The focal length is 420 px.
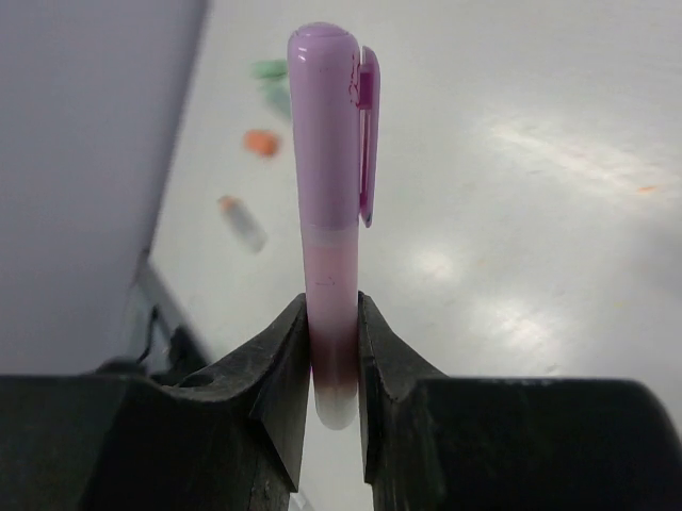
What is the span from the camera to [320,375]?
106 mm

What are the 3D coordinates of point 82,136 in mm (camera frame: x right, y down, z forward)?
(-381, -167, 592)

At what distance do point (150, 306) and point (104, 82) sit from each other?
0.365 metres

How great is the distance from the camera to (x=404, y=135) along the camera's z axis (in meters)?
0.359

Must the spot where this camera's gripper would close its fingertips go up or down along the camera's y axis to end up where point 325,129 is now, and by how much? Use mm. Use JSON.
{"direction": "up", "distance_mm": 45}

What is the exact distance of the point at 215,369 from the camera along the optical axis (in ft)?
0.264

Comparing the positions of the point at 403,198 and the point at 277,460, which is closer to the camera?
the point at 277,460

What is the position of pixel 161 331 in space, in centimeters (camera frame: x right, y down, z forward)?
(-31.1, 13.0, 69.1)

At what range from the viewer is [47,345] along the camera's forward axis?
71.9 centimetres

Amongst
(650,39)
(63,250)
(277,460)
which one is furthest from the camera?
(63,250)

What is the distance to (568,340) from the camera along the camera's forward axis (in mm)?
264

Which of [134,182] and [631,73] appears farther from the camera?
[134,182]

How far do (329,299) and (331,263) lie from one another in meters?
0.012

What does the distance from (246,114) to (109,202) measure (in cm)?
29.9

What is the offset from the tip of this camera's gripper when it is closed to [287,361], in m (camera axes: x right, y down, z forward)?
(-0.008, 0.004, -0.061)

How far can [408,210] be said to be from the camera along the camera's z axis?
353 millimetres

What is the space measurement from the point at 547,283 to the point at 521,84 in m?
0.139

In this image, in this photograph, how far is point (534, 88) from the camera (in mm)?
282

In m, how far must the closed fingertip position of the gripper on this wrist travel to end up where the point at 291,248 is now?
0.320

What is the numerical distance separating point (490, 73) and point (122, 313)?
755 millimetres

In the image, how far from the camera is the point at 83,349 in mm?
770

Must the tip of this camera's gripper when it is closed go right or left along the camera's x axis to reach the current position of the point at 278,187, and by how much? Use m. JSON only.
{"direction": "left", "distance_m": 0.076}

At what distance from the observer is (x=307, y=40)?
8.1cm

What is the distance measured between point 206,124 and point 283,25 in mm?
198

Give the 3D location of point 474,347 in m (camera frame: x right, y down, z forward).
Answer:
(0.093, 0.070, 0.309)

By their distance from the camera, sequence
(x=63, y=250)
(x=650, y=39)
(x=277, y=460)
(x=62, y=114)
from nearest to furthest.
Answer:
(x=277, y=460) < (x=650, y=39) < (x=62, y=114) < (x=63, y=250)
